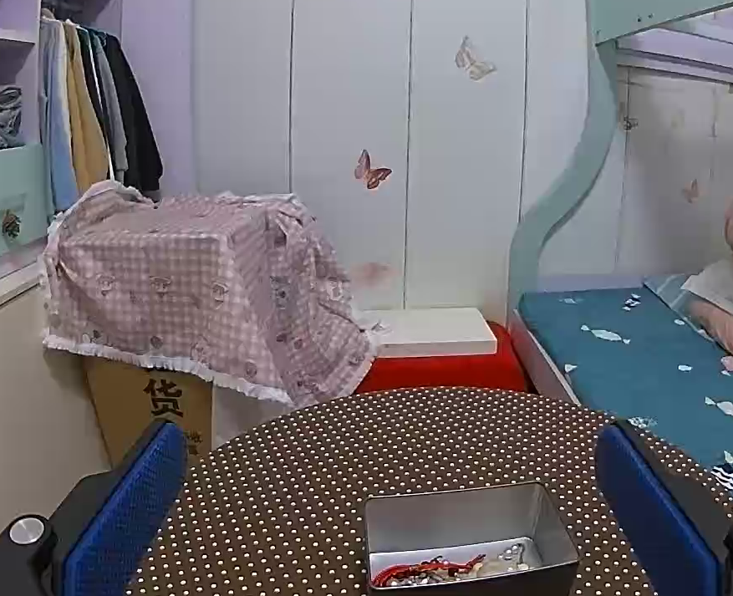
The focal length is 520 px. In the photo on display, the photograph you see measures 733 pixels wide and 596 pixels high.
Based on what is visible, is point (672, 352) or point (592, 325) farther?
point (592, 325)

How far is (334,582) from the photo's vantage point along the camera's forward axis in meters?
0.365

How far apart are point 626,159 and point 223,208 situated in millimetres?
1378

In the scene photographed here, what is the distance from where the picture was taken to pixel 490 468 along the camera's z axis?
0.499 meters

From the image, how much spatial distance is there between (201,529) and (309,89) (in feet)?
4.877

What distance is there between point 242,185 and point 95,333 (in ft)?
2.612

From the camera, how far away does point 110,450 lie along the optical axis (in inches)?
48.62

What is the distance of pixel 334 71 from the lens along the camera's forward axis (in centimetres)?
158.0

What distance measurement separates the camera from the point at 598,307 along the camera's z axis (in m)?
1.633

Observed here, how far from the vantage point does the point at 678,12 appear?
940 millimetres

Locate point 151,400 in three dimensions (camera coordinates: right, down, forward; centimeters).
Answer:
(-53.2, 25.6, 117.2)

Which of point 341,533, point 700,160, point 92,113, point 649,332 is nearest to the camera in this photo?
point 341,533

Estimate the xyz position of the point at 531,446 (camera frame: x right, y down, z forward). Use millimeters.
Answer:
(181, 166, 530)

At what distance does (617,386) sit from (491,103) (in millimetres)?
1007

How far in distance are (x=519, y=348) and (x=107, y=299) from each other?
1307mm

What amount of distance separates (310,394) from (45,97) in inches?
44.49

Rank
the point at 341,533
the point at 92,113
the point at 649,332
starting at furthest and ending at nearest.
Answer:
the point at 649,332, the point at 92,113, the point at 341,533

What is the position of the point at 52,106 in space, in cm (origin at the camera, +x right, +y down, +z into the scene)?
(-81.8, -48.2, 107.4)

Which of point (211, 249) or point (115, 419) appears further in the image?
point (115, 419)

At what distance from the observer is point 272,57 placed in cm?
156.1

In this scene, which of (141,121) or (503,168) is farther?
(503,168)

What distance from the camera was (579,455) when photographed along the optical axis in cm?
50.4

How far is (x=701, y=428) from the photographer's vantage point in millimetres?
942
